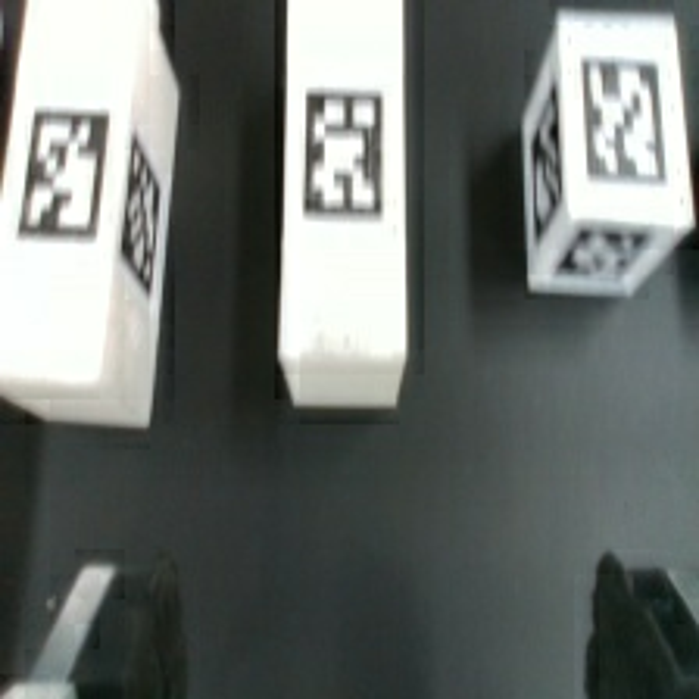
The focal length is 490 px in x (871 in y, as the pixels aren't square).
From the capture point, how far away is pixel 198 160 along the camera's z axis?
0.156 m

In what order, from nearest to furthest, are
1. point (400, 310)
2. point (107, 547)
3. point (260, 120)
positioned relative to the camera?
point (400, 310)
point (107, 547)
point (260, 120)

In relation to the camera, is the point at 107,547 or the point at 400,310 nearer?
the point at 400,310

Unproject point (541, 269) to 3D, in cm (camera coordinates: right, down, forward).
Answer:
(5.4, -1.2, 14.2)

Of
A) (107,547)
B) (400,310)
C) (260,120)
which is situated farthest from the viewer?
(260,120)

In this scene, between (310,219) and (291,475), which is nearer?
(310,219)

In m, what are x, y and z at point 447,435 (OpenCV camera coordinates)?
(0.027, 0.015, 0.142)

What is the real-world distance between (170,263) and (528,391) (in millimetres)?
110

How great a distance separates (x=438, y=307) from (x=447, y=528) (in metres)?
0.037

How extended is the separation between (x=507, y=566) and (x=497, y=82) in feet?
0.281

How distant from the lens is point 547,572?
0.136 metres

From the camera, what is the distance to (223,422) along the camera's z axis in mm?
143

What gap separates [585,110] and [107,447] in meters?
0.140

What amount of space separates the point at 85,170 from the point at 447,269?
100mm

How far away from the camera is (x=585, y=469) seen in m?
0.141

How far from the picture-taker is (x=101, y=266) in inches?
4.75

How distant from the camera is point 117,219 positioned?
0.124 meters

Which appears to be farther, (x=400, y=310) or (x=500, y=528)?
(x=500, y=528)

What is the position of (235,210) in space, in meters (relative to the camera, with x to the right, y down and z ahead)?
(-0.037, -0.023, 0.153)

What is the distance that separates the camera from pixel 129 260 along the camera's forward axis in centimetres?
13.0

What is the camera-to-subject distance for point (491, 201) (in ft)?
0.504

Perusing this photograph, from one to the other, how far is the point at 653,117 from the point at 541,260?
0.033 metres

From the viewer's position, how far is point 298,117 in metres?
0.124
